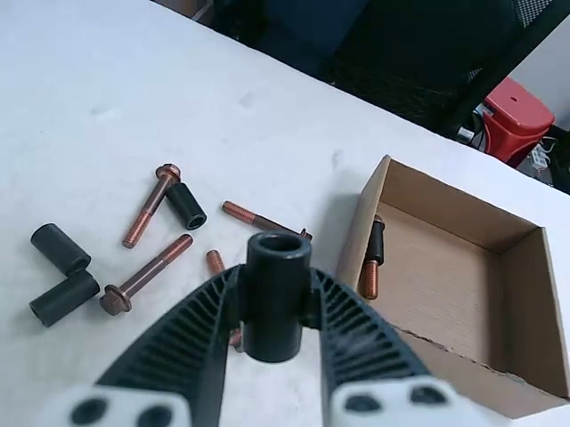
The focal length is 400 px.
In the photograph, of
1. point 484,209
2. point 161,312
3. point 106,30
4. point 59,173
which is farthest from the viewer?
point 106,30

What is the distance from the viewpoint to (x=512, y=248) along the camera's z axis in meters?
0.367

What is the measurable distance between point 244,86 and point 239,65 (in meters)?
0.038

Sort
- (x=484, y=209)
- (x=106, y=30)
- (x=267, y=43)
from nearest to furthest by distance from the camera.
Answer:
(x=484, y=209), (x=106, y=30), (x=267, y=43)

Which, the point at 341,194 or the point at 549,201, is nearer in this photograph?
the point at 341,194

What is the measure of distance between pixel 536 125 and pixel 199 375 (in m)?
1.470

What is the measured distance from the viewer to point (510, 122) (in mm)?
1235

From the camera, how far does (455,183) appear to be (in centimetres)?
43.5

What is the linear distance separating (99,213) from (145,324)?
0.303 feet

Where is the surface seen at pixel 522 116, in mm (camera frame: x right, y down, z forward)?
(712, -301, 1253)

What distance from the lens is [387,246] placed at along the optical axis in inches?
13.61

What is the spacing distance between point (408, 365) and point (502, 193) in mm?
423

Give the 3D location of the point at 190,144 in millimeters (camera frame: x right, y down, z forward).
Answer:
(-91, -61, 356)

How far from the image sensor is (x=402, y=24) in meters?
0.586

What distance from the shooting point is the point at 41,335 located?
0.752ft

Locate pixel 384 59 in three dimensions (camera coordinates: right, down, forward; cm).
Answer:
(14.7, -25.0, 65.0)

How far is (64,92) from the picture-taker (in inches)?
13.84

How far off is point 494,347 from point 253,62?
1.237 ft

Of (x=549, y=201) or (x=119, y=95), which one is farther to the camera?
(x=549, y=201)

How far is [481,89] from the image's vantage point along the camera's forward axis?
0.671 metres

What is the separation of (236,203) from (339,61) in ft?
1.395

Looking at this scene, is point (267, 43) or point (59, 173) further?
point (267, 43)

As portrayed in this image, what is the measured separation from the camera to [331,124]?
0.435 metres
